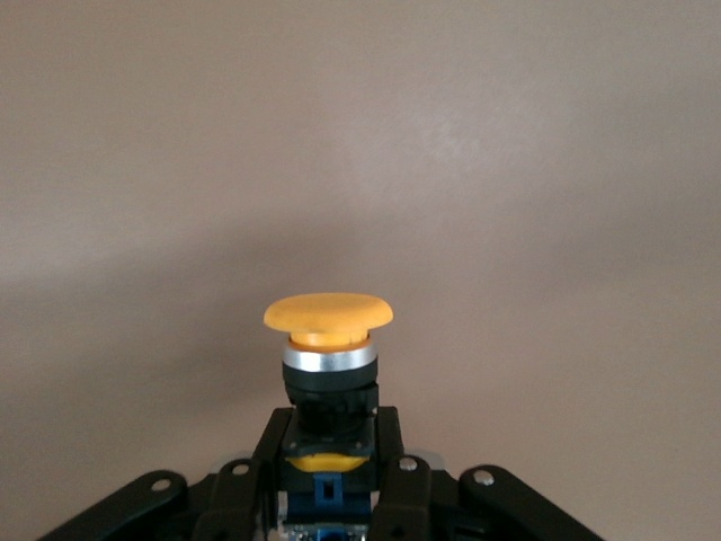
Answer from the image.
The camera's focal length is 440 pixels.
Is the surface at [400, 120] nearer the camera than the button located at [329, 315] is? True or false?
false

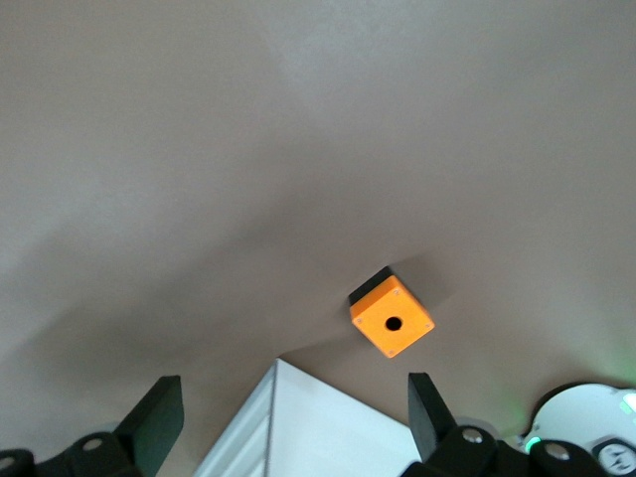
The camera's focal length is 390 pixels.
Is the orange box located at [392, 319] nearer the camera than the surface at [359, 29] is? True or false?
false

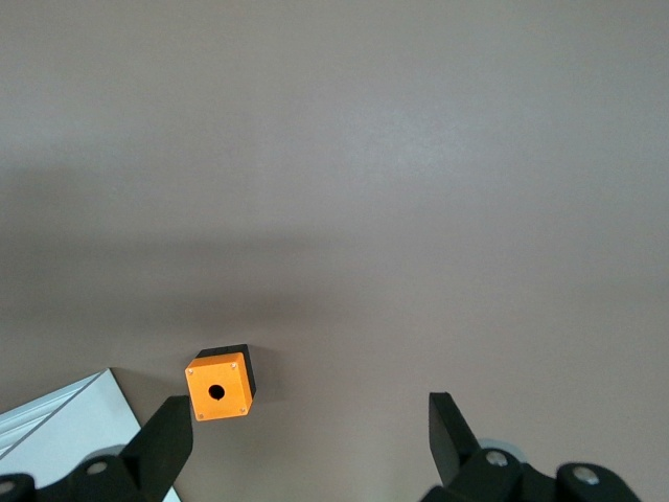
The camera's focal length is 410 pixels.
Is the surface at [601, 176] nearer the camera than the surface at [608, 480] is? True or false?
false

